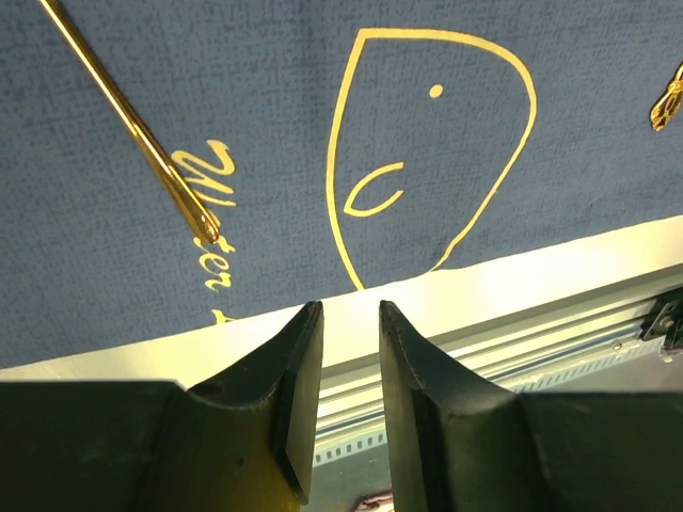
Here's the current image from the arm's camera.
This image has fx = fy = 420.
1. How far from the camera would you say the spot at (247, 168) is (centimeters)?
18.8 centimetres.
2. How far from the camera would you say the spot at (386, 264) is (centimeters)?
25.5 centimetres.
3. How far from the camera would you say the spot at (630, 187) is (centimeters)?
28.2 centimetres.
